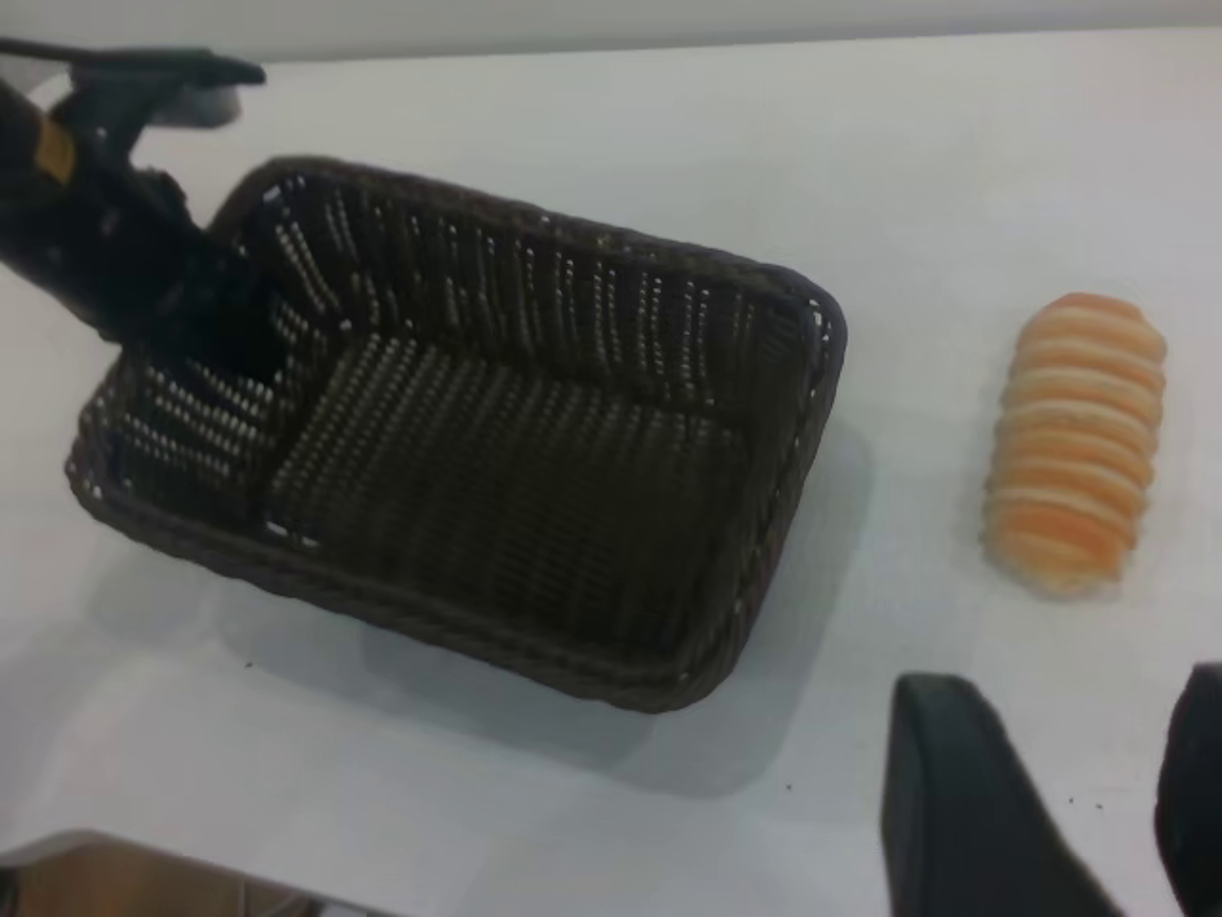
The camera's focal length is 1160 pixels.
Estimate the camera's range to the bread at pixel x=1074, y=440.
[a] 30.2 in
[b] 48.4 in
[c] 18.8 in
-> [c] 18.8 in
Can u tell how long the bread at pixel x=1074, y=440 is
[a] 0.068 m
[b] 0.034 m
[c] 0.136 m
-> [c] 0.136 m
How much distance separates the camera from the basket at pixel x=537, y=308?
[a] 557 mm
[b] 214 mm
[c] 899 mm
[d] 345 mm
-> [a] 557 mm
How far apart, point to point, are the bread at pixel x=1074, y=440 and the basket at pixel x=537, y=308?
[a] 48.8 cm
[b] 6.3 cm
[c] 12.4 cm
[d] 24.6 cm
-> [d] 24.6 cm
